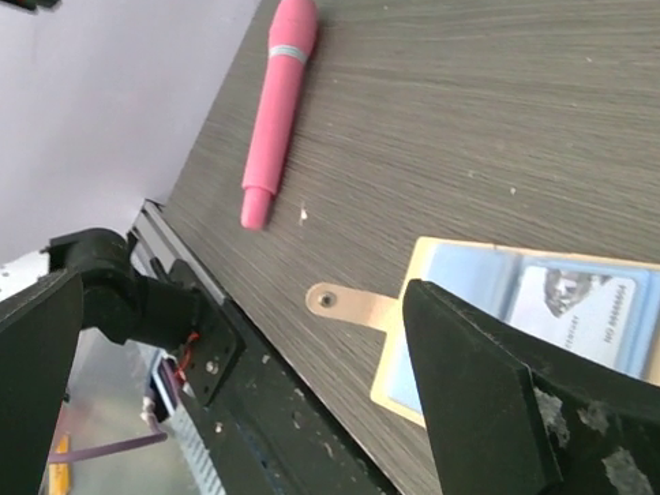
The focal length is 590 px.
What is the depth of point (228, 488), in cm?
44.0
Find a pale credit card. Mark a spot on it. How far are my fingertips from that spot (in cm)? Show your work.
Where the fingertips would meet: at (236, 291), depth ≈ 14.9 cm
Pale credit card: at (569, 304), depth ≈ 26.3 cm
Forward = object depth - fingertip depth = 26.3 - 14.9 = 11.4 cm
Right of the fingertips ≈ 14.7 cm
Down from the fingertips ≈ 1.9 cm
Distance = sqrt(forward^2 + right^2 + down^2) = sqrt(11.4^2 + 14.7^2 + 1.9^2) = 18.7 cm
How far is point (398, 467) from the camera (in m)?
0.32
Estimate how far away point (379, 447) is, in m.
0.34
